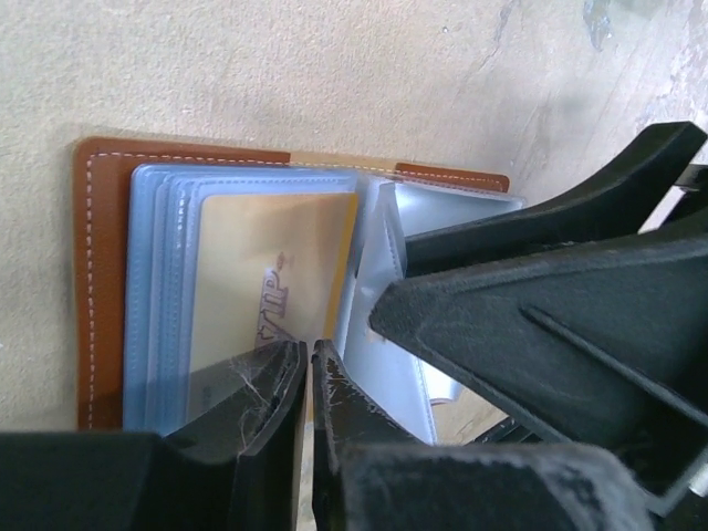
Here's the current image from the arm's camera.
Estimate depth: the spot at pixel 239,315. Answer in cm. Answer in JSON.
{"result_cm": 14.1}
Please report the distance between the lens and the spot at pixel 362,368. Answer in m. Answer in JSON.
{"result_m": 0.160}
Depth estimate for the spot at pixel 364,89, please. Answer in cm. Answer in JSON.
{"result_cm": 15.3}
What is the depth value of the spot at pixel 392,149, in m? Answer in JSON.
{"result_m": 0.171}
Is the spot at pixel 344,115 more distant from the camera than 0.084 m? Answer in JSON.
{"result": true}
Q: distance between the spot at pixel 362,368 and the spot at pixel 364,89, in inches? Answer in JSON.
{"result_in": 3.6}
